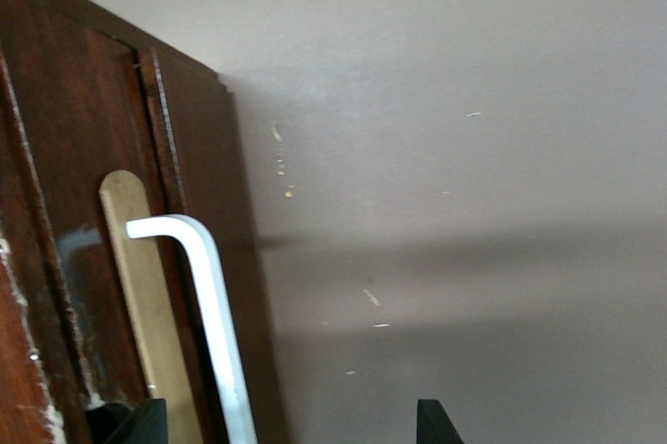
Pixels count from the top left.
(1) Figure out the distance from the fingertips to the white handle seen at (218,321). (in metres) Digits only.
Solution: 0.046
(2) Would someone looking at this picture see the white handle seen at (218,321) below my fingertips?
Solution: no
